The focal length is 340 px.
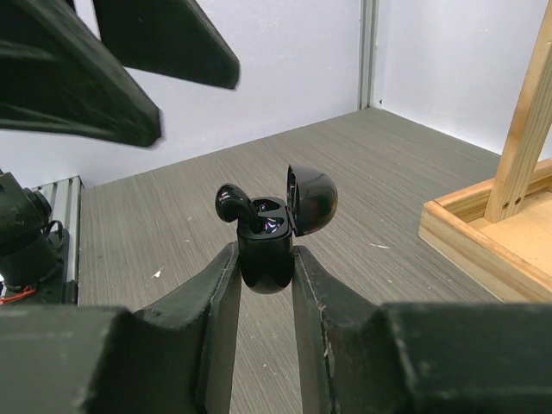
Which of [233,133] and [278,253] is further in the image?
[233,133]

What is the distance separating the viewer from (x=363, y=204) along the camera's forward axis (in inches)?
20.33

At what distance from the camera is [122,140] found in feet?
0.36

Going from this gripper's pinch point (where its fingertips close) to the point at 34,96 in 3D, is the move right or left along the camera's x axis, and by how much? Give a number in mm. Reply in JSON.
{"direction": "left", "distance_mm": 74}

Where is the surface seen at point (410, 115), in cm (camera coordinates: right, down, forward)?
(32.7, -22.4, 78.9)

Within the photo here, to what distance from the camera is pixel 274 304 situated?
380 mm

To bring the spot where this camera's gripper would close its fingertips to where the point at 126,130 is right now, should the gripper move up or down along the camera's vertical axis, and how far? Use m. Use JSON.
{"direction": "up", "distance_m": 0.043}

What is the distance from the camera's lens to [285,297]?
387 mm

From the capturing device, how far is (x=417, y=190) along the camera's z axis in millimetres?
533

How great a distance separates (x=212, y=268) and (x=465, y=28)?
0.72 m

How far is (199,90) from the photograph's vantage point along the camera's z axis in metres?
0.71

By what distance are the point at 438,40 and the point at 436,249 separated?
47.7 centimetres

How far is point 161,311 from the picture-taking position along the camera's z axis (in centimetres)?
7.5

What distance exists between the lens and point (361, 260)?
422 mm

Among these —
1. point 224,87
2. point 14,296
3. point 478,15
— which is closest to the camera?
point 224,87

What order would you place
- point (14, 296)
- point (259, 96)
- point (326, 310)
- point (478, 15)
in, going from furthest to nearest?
point (259, 96) → point (478, 15) → point (14, 296) → point (326, 310)

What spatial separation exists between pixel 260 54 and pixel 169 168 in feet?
1.03

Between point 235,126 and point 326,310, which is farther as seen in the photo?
point 235,126

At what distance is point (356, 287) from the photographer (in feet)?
1.27

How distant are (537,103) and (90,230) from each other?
0.62 metres

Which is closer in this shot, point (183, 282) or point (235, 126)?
point (183, 282)

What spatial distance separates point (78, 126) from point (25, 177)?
701 mm

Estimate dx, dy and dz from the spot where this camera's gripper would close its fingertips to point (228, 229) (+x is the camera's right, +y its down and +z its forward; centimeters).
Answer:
(-6.1, 1.0, 35.3)

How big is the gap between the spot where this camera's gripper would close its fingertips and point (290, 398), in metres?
0.21

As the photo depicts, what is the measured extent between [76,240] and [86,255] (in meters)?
0.05

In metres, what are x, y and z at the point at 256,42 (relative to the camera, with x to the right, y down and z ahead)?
(-0.031, -0.356, 0.714)

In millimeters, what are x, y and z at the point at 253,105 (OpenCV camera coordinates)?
(-42, -241, 776)
